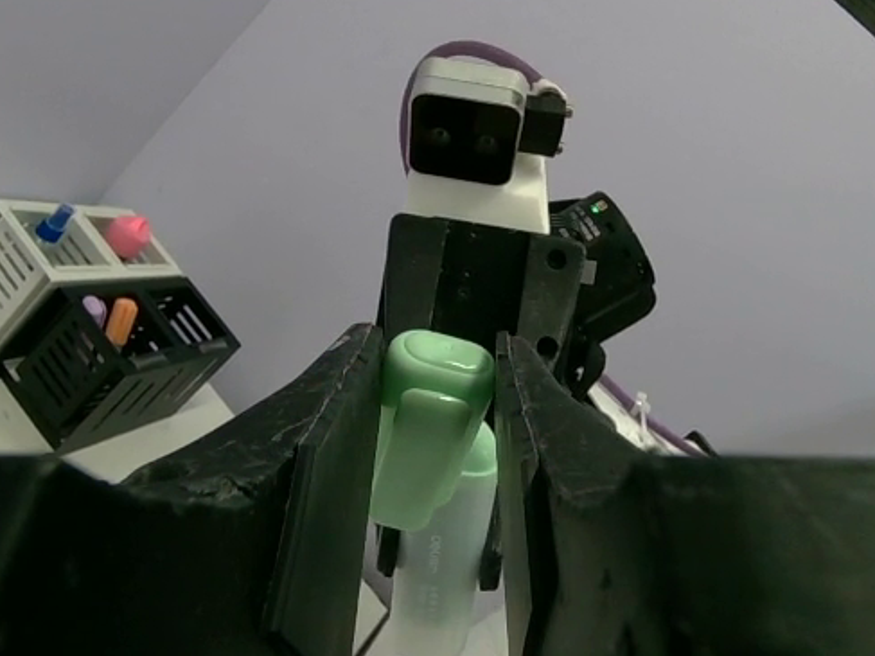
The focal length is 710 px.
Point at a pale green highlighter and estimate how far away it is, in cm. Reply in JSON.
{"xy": [439, 376], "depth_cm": 13.3}
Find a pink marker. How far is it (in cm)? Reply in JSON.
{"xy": [128, 234], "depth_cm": 75.9}
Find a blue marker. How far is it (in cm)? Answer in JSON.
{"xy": [53, 225], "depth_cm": 69.2}
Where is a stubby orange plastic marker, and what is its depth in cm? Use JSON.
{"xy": [124, 313], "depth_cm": 69.9}
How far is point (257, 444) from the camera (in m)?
0.085
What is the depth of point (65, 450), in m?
0.673
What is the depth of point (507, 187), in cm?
27.6
